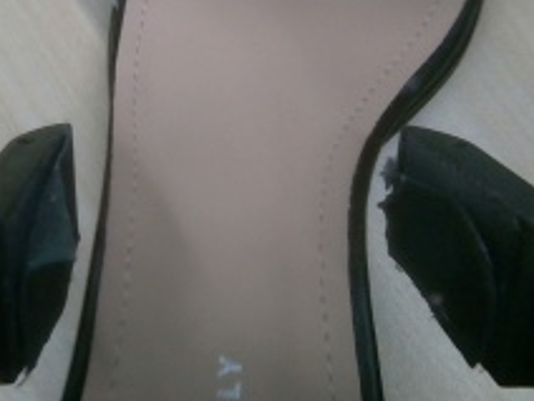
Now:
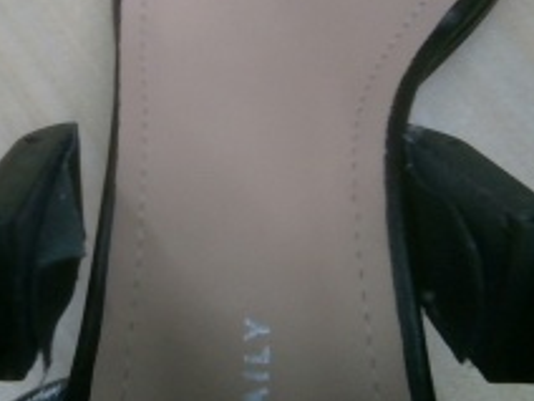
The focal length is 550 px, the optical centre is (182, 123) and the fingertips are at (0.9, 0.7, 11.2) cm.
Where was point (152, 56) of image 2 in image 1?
[143, 107]
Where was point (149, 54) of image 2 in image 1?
[140, 106]
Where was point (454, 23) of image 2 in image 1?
[415, 89]
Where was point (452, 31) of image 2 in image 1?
[413, 96]
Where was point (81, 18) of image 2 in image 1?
[77, 68]
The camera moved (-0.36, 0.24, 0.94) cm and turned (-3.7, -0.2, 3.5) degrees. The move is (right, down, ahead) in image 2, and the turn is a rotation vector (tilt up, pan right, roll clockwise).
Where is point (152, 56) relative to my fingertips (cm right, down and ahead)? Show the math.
In image 1: (143, 107)
Lens distortion: small
Without the rotation = (143, 107) rotated by (3.7, 0.2, -3.5) degrees = (143, 74)
Disparity in y = 74 - 56 = 18 px
Pixels from centre = 74 - 123 = -49 px
Depth = (focal length × move down - pixels from centre × move ahead) / disparity = (550 × 0.24 - (-49) × 0.94) / 18 = (132 - (-46.06)) / 18 = 178.06 / 18 = 9.9 cm
Right of the camera = (x - centre x) × depth / focal length = (152 - 182) × 9.9 / 550 = -0.5 cm
Down from the camera = (y - centre y) × depth / focal length = (56 - 123) × 9.9 / 550 = -1.2 cm
Offset = (right, down, depth) - fingertips = (-0.5, -1.2, 9.9) - (0.9, 0.7, 11.2) = (-1.4, -1.9, -1.3) cm
Between the fingers? no
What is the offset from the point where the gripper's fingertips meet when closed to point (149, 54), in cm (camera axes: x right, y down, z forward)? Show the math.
In image 1: (140, 106)
Lens distortion: small
Without the rotation = (140, 106) rotated by (3.7, 0.2, -3.5) degrees = (140, 73)
Disparity in y = 73 - 54 = 19 px
Pixels from centre = 73 - 123 = -50 px
Depth = (focal length × move down - pixels from centre × move ahead) / disparity = (550 × 0.24 - (-50) × 0.94) / 19 = (132 - (-47)) / 19 = 179 / 19 = 9.4 cm
Right of the camera = (x - centre x) × depth / focal length = (149 - 182) × 9.4 / 550 = -0.6 cm
Down from the camera = (y - centre y) × depth / focal length = (54 - 123) × 9.4 / 550 = -1.2 cm
Offset = (right, down, depth) - fingertips = (-0.6, -1.2, 9.4) - (0.9, 0.7, 11.2) = (-1.5, -1.9, -1.8) cm
Between the fingers? no
